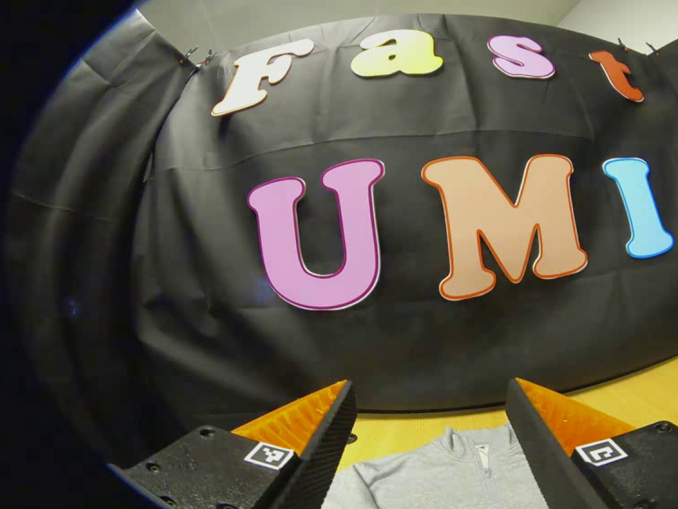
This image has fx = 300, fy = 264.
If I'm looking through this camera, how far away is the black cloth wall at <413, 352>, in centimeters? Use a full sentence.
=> The camera sees the black cloth wall at <413, 352> at a depth of 53.4 cm.
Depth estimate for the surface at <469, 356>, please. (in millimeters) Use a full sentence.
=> The camera sees the surface at <469, 356> at a depth of 508 mm.
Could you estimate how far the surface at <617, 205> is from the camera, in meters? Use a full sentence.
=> The distance between the lens and the surface at <617, 205> is 0.371 m.
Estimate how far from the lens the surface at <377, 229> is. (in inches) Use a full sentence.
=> The camera is separated from the surface at <377, 229> by 21.3 in.
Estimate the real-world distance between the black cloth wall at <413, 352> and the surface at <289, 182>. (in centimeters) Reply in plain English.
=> Straight-line distance, the black cloth wall at <413, 352> to the surface at <289, 182>: 47.3 cm.
